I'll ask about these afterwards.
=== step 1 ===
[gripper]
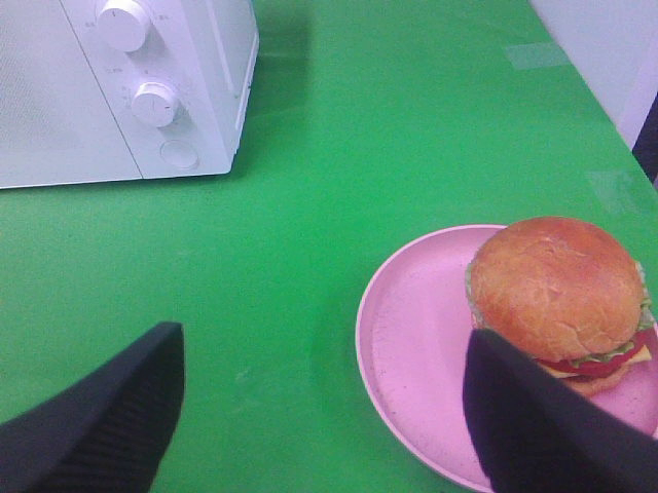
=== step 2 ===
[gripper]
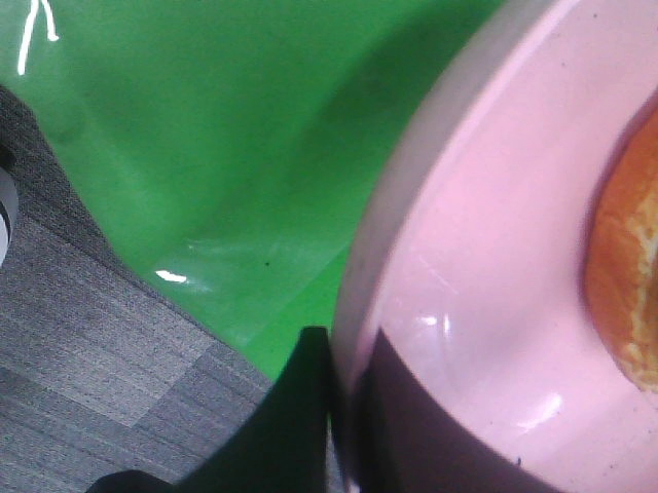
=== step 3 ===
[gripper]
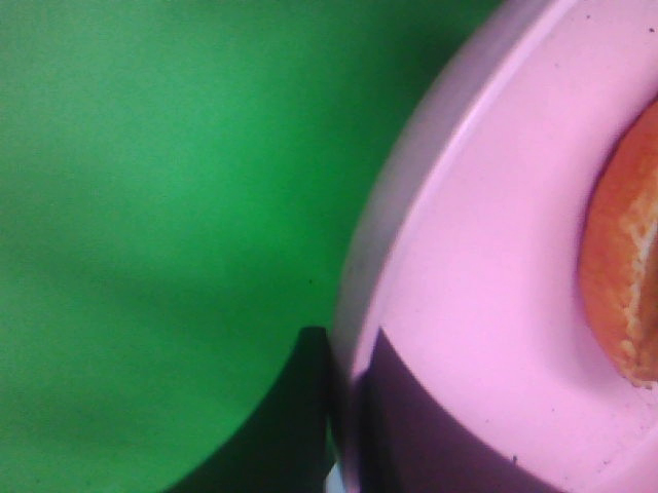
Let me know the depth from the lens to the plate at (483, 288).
about 13.4 cm
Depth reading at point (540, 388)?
about 15.4 cm
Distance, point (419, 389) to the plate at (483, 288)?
about 5.1 cm
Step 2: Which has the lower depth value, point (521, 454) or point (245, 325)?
point (521, 454)
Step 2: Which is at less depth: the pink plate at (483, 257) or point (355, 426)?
point (355, 426)
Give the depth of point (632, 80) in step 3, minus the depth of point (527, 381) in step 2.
-3.2 cm
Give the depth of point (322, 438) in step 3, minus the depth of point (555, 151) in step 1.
-45.8 cm
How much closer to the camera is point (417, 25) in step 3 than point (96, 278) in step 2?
58.9 cm
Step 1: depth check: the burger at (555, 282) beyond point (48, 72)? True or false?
false
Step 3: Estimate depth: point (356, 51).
about 21.2 cm
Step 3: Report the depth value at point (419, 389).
about 9.0 cm
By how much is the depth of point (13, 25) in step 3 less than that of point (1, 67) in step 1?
28.5 cm
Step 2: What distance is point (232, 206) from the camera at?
about 21.5 cm
